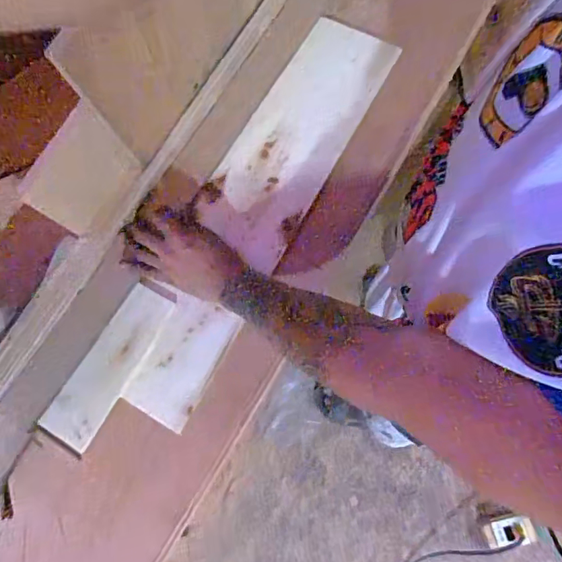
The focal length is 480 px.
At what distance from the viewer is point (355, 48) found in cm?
67.3

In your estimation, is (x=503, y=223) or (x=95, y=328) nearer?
(x=503, y=223)

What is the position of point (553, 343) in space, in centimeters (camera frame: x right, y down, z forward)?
(12.5, 2.9, 21.9)

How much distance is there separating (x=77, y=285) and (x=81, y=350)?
0.081 m

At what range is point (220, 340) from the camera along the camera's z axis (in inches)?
23.34

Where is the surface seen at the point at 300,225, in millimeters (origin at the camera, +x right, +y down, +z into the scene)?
(26, -74, 627)

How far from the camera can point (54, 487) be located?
1.871 ft

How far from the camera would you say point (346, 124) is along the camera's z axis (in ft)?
2.171

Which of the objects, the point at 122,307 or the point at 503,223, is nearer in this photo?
the point at 503,223

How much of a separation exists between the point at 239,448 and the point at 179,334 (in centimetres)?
15.6

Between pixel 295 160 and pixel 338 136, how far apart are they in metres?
0.071

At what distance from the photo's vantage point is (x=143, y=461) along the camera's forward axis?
563 millimetres

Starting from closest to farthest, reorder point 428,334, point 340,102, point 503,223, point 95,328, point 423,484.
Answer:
point 503,223, point 428,334, point 423,484, point 95,328, point 340,102

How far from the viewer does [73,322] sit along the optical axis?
0.600 m

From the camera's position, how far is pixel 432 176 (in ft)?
1.294

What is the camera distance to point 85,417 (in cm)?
58.3

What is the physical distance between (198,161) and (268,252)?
0.543ft

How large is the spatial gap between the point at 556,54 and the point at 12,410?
64.4 centimetres

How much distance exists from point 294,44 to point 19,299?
0.512 meters

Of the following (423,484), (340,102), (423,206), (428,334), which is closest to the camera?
(428,334)

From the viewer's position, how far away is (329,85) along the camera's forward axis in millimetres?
669

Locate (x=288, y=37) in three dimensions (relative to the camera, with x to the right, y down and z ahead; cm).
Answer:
(1.1, -35.1, 68.4)
